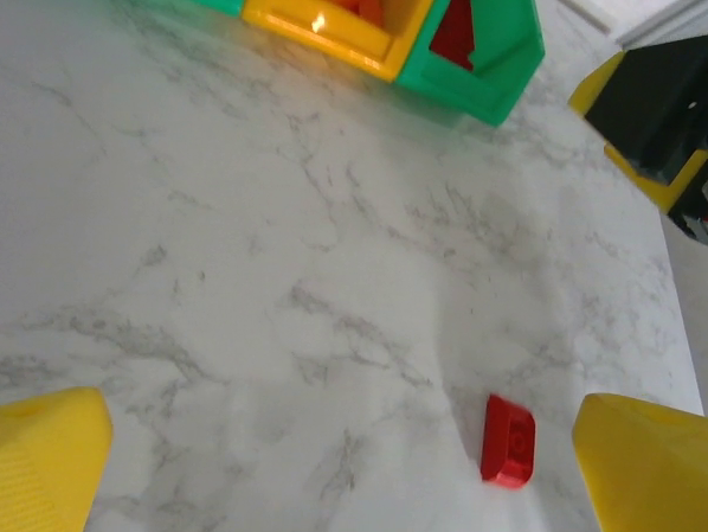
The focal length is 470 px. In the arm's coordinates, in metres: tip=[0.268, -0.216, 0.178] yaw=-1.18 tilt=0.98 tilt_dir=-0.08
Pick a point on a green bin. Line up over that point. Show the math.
Green bin: at (508, 53)
Spot straight below the gripper: (151, 416)
Offset right in the picture: about 0.240 m
Offset up in the picture: about 0.302 m
Picture right, in the arm's axes = (cos(yaw), sin(yaw)) = (cos(-1.18), sin(-1.18)) = (0.381, -0.925)
Picture up, in the arm's axes = (-sin(yaw), cos(yaw)) = (0.925, 0.381)
Move = offset right * picture right + offset up * picture up = 0.240 * (0.381, -0.925) + 0.302 * (0.925, 0.381) = (0.371, -0.107) m
New position = tip + move = (0.268, -0.216) + (0.371, -0.107) = (0.639, -0.323) m
Length of the move = sqrt(0.371^2 + (-0.107)^2) = 0.386 m
Lined up already (within 0.02 m)? 0.386 >= 0.02, so no
